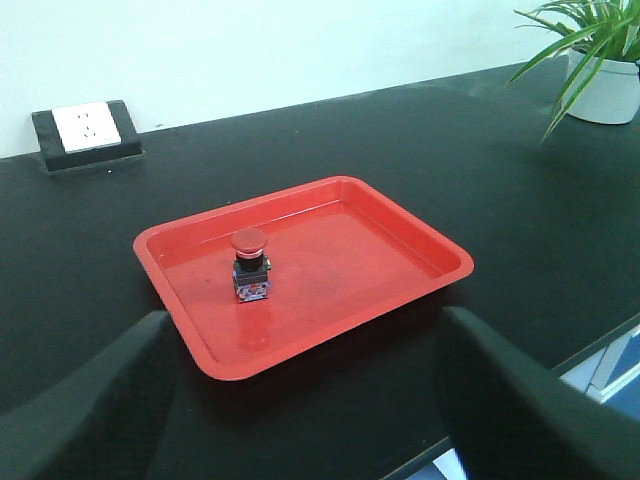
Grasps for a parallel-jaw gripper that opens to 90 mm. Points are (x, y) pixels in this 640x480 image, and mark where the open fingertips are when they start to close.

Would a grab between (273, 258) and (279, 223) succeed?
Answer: No

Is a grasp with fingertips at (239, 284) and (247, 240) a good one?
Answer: Yes

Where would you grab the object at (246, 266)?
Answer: [[221, 263], [277, 260]]

